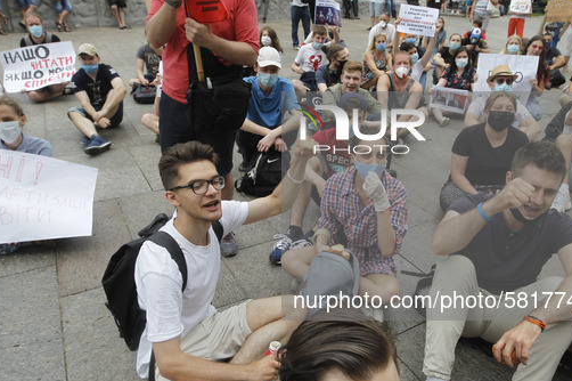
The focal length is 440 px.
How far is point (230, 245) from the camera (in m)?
3.213
